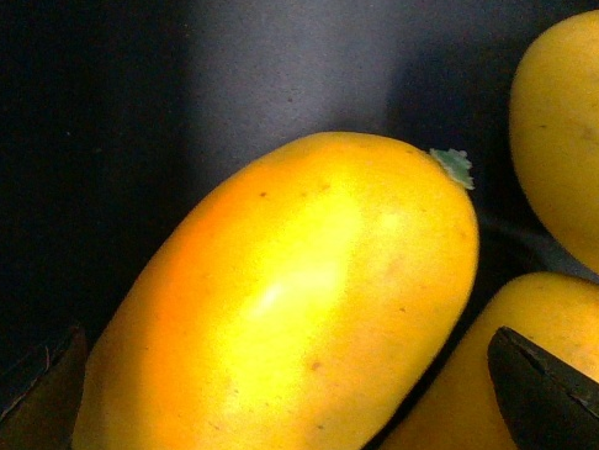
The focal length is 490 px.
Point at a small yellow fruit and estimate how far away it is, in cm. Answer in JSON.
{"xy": [286, 318], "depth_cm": 8.3}
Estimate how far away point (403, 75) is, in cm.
12.3
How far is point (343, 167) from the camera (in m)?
0.087
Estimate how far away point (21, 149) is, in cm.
14.4
